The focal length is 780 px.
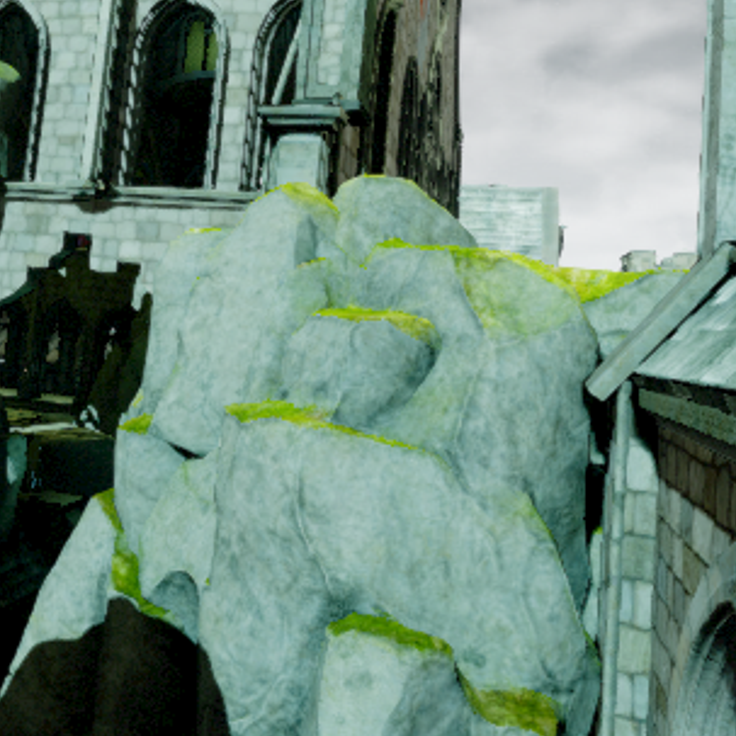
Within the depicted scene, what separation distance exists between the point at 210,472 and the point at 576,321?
4623 millimetres

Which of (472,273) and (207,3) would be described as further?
(207,3)

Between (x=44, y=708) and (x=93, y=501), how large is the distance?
8.41ft

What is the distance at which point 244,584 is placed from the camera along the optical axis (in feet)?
26.9

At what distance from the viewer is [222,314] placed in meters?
9.91

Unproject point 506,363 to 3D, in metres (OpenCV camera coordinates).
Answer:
(1.31, -0.10, 8.03)

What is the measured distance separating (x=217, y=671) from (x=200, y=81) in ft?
85.0

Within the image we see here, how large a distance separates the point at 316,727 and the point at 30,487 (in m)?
22.3

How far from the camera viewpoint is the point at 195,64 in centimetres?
3293

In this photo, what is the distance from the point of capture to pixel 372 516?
25.1ft

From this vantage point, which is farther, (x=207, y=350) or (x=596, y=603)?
(x=207, y=350)

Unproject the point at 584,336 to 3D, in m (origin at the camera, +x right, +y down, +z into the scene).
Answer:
(2.12, -0.38, 8.29)

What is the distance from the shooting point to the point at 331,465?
7.64m

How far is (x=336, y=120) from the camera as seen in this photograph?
1036cm

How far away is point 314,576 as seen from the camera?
298 inches

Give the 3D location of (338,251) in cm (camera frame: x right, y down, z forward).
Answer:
(-41, -151, 976)

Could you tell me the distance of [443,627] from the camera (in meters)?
7.69

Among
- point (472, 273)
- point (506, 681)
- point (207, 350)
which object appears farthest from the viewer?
point (207, 350)

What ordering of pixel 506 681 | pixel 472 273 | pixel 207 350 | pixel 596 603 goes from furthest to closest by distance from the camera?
1. pixel 207 350
2. pixel 596 603
3. pixel 472 273
4. pixel 506 681

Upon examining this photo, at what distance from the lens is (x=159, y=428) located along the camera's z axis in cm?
1008

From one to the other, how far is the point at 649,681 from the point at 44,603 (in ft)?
24.1

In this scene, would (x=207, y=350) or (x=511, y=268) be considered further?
(x=207, y=350)

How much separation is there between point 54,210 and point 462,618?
1288 centimetres
